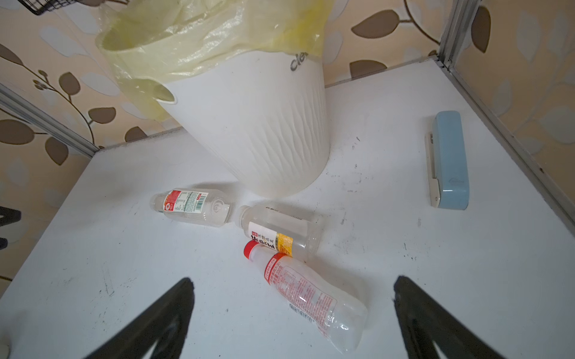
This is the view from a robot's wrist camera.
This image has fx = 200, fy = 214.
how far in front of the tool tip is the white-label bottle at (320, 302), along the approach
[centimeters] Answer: 9.1
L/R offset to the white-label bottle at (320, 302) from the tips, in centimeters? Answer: right by 3.4
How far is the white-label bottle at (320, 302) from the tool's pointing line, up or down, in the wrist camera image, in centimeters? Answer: down by 15.3
